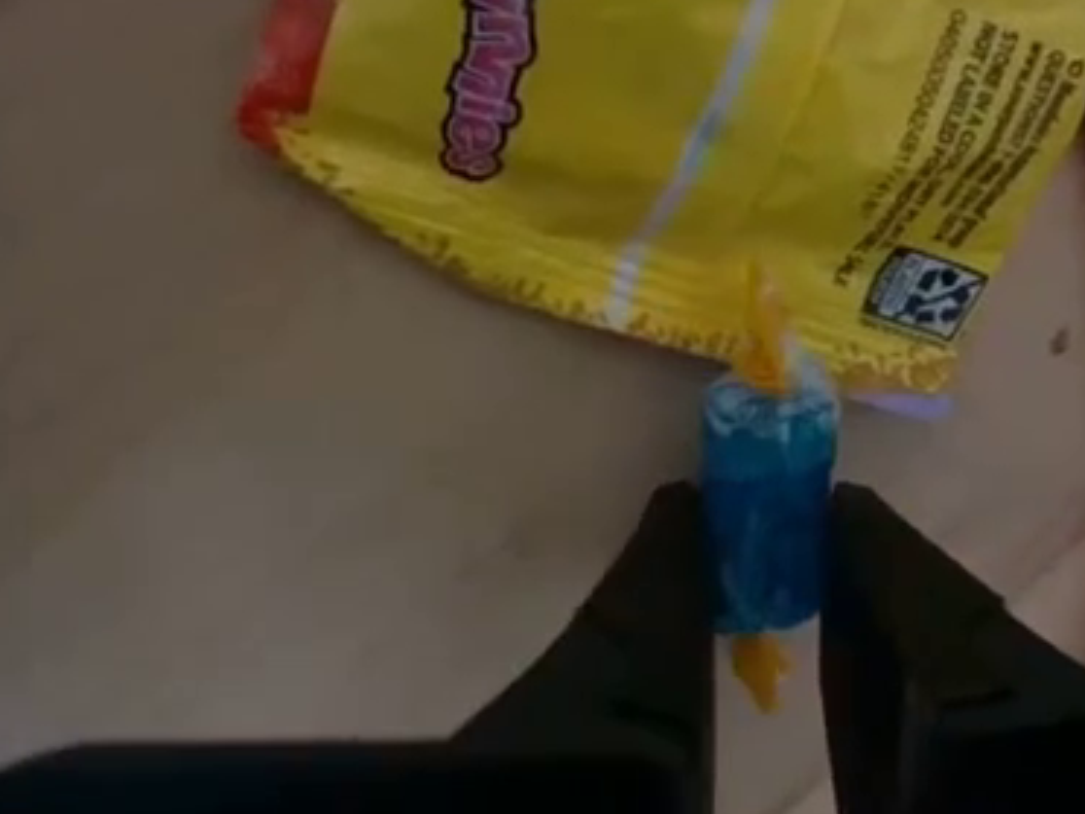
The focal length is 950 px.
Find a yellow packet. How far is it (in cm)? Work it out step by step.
Pixel: (692, 56)
Endpoints: (240, 116), (1080, 116)
Apparent size = 1080 − 240 = 840 px
True size ≈ 7.6 cm
Distance = focal length × true size ÷ apparent size = 950 × 7.6 ÷ 840 = 8.6 cm
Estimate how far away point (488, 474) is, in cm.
9.7
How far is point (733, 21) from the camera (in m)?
0.078
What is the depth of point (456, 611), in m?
0.101
